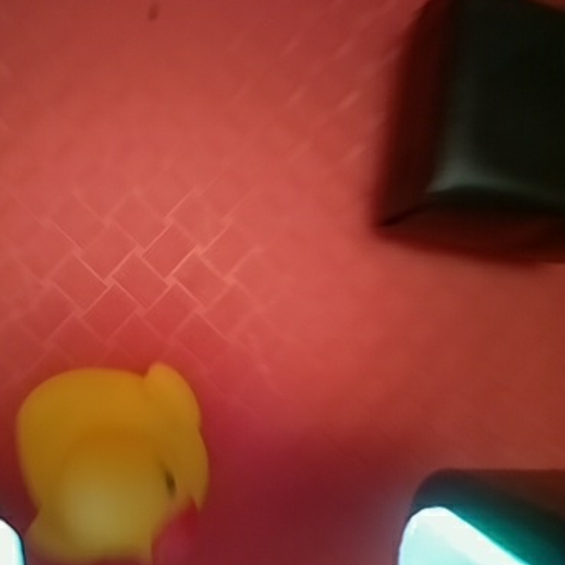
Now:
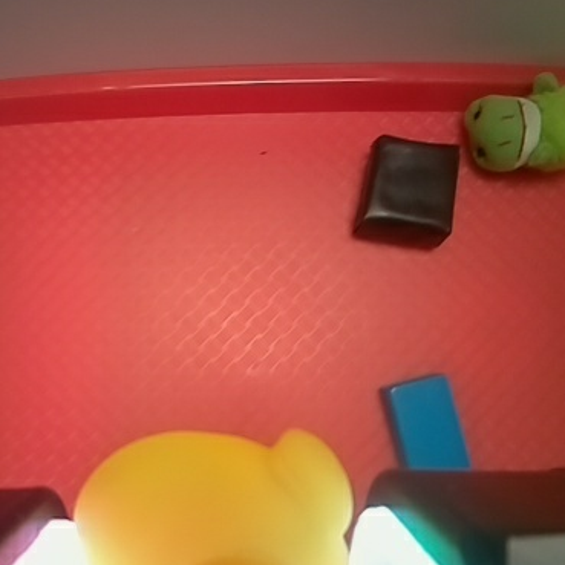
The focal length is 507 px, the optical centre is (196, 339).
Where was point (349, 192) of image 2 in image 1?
[364, 121]
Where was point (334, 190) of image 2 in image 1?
[329, 116]
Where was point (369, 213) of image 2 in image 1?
[445, 178]
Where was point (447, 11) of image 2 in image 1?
out of view
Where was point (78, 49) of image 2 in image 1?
out of view
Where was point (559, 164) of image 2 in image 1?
out of view
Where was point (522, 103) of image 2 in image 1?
out of view
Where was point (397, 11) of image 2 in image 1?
out of view
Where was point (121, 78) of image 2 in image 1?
out of view
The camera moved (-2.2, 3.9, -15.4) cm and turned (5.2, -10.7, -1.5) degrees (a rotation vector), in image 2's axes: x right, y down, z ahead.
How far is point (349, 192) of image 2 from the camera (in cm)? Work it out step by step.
Match in image 1: (364, 121)
Lens distortion: small
With the camera's turn undone = (364, 121) rotated by (-5.2, 10.7, 1.5) degrees = (475, 164)
Shift in x = 475 - 349 = 126 px
Pixels from centre = 475 - 196 = 279 px
Depth = (focal length * move right - pixels from centre * move ahead) / shift = (507 * (-2.2) - 279 * (-15.4)) / 126 = (-1115.4 - (-4296.6)) / 126 = 3181.2 / 126 = 25.2 cm
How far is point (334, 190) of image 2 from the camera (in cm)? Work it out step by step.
Match in image 1: (329, 116)
Lens distortion: small
With the camera's turn undone = (329, 116) rotated by (-5.2, 10.7, 1.5) degrees = (435, 161)
Shift in x = 435 - 334 = 101 px
Pixels from centre = 435 - 196 = 239 px
Depth = (focal length * move right - pixels from centre * move ahead) / shift = (507 * (-2.2) - 239 * (-15.4)) / 101 = (-1115.4 - (-3680.6)) / 101 = 2565.2 / 101 = 25.4 cm
